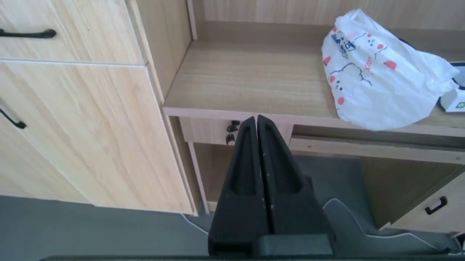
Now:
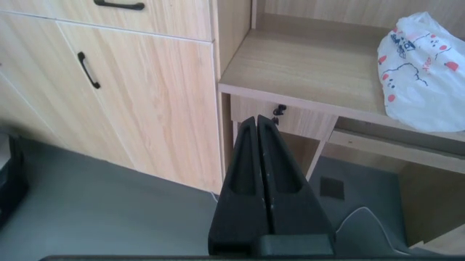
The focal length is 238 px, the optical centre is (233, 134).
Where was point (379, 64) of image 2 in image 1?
[325, 66]
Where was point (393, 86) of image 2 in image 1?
[341, 88]
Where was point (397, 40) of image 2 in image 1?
[338, 41]
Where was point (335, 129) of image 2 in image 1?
[292, 136]
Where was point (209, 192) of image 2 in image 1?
[179, 213]
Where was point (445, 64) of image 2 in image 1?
[385, 63]
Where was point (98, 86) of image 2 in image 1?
[23, 126]
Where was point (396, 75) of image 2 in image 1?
[342, 77]
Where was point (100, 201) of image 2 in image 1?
[55, 248]
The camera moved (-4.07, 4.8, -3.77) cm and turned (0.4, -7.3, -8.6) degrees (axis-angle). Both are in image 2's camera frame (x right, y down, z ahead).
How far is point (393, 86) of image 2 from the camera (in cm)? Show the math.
Same point in image 1: (341, 88)
Lens distortion: small
Without the rotation = (341, 88) rotated by (-0.4, 7.3, 8.6) degrees = (386, 107)
Shift in y = 107 - 86 = 21 px
Pixels from centre = 107 - 134 = -27 px
Depth = (focal length * move down - pixels from centre * move ahead) / shift = (238 * 4.8 - (-27) * (-3.77)) / 21 = (1142.4 - 101.79) / 21 = 1040.61 / 21 = 49.6 cm
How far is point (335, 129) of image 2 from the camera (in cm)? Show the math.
Same point in image 1: (292, 136)
Lens distortion: small
Without the rotation = (292, 136) rotated by (-0.4, 7.3, 8.6) degrees = (324, 149)
Shift in y = 149 - 129 = 20 px
Pixels from centre = 149 - 134 = 15 px
Depth = (focal length * move down - pixels from centre * move ahead) / shift = (238 * 4.8 - 15 * (-3.77)) / 20 = (1142.4 - (-56.55)) / 20 = 1198.95 / 20 = 59.9 cm
